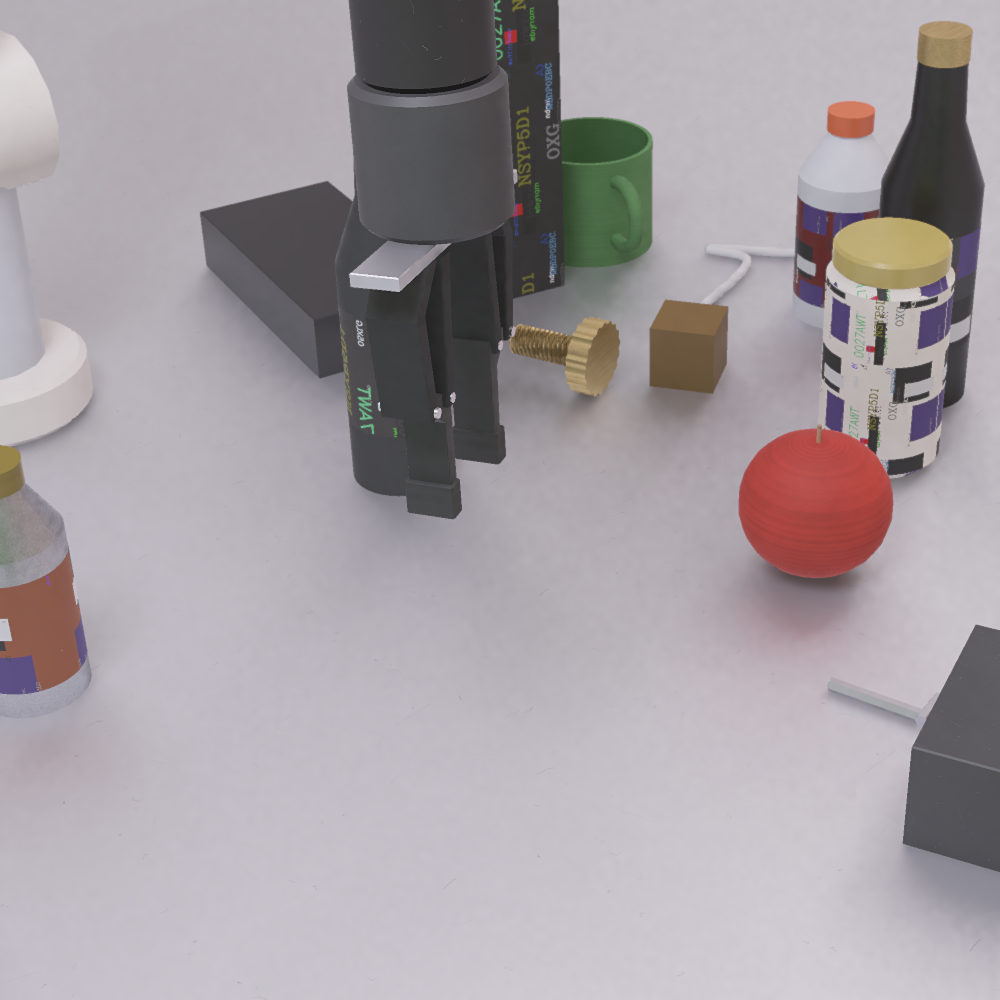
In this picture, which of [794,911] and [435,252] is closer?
[435,252]

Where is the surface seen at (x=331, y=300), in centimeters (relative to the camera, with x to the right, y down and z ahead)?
(-10.9, -12.9, 129.3)

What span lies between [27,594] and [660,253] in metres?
0.62

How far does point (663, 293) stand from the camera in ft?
4.53

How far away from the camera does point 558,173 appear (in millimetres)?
1349

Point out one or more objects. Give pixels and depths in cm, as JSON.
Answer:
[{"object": "mug", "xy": [606, 191], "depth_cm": 138.9}, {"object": "block", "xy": [688, 346], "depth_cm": 124.7}]

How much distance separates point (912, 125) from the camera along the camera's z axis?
115.9 cm

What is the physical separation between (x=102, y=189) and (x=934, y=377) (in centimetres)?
72.6

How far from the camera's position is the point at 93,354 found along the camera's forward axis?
4.380 feet

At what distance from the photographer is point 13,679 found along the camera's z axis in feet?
3.26

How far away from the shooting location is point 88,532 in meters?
1.15

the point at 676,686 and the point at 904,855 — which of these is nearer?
the point at 904,855

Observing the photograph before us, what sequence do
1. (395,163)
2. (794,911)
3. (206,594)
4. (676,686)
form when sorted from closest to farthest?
(395,163) < (794,911) < (676,686) < (206,594)

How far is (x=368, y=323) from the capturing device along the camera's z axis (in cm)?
80.7

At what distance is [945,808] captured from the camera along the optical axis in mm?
883

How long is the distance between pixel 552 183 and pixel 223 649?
456mm

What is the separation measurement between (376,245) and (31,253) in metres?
0.47

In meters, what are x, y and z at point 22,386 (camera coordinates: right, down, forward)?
(-0.292, -0.069, 1.228)
